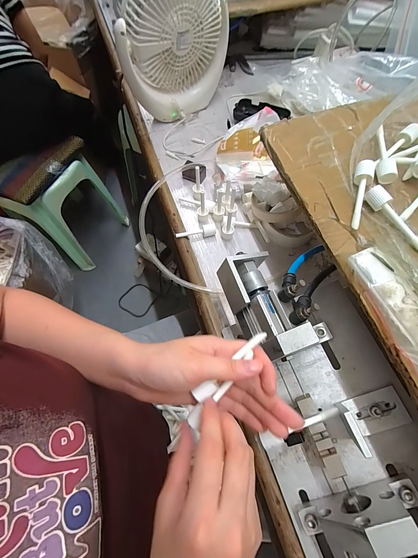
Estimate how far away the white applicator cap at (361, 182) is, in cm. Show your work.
Edges: (369, 159), (352, 229)
True size ≈ 7.6 cm
Apparent size = √((369 - 352)² + (229 - 159)²) = 72 px
Focal length ≈ 260 px
Depth = focal length · true size / apparent size = 260 · 7.6 / 72 = 27.4 cm
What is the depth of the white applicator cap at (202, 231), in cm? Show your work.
Edges: (176, 237), (216, 228)
True size ≈ 6.7 cm
Apparent size = √((216 - 176)² + (237 - 228)²) = 41 px
Depth = focal length · true size / apparent size = 260 · 6.7 / 41 = 42.5 cm
